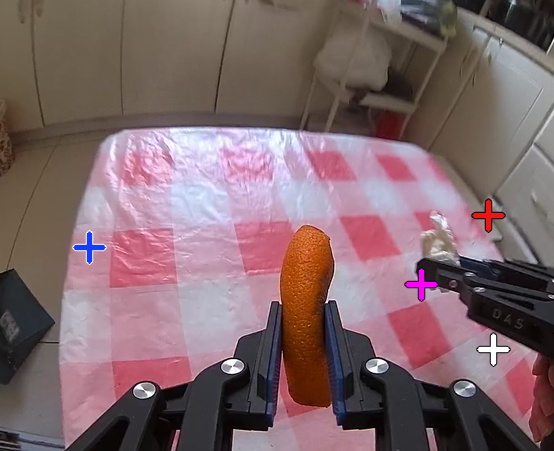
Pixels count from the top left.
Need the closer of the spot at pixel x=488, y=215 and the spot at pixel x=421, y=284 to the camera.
the spot at pixel x=421, y=284
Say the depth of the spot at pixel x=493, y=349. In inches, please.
about 8.7 inches
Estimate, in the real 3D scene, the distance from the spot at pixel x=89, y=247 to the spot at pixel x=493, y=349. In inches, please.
about 15.9 inches
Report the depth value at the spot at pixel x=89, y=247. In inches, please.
about 8.3 inches
